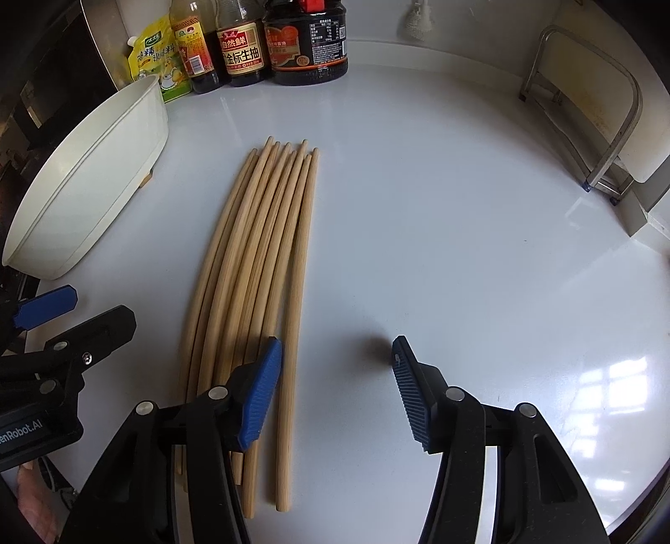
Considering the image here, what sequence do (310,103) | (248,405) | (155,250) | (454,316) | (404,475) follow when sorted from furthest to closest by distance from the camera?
(310,103) > (155,250) > (454,316) > (404,475) > (248,405)

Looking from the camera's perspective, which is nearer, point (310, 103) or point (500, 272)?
point (500, 272)

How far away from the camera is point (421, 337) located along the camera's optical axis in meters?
0.128

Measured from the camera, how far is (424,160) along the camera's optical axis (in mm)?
179

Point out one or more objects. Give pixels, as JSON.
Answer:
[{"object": "dark appliance", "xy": [37, 84]}]

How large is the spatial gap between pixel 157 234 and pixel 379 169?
17.8cm

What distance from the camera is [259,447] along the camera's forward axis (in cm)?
10.8

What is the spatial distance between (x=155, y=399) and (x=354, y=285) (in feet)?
0.459

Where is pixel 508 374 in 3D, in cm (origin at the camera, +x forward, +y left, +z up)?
(11.6, -9.8, -5.1)

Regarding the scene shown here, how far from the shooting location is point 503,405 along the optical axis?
0.110m

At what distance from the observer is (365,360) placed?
125 mm

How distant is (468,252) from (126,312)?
0.194 m

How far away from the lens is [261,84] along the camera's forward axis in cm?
26.0

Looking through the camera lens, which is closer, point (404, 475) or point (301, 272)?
point (404, 475)

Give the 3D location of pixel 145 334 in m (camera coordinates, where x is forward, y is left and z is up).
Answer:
(0.132, 0.125, -0.033)

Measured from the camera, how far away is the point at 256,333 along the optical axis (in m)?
0.128

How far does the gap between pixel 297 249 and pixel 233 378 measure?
0.270ft

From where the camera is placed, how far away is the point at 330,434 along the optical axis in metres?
0.111
